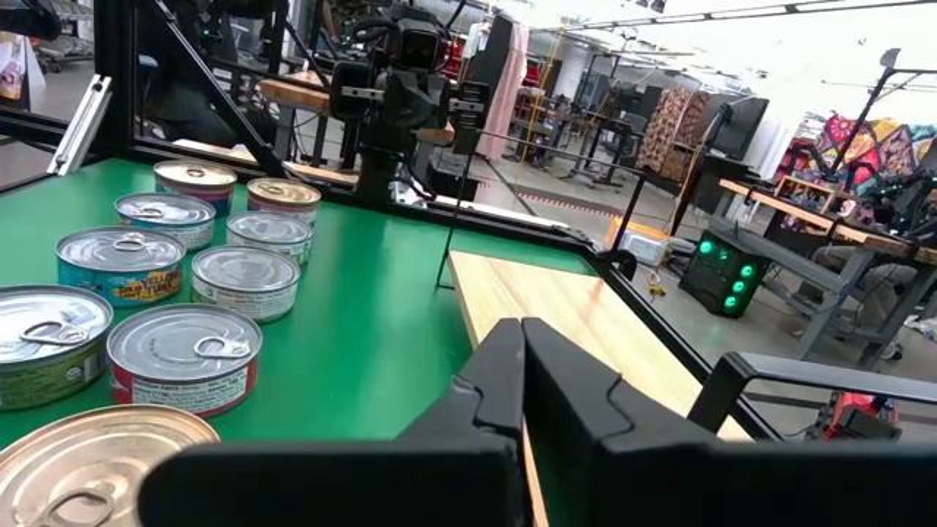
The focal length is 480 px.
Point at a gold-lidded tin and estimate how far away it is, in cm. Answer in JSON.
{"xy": [281, 196], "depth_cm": 57.6}
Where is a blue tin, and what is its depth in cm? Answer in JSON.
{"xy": [119, 261], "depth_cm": 35.8}
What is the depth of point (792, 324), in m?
3.367
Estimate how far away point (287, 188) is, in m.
0.612
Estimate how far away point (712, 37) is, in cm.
418.8
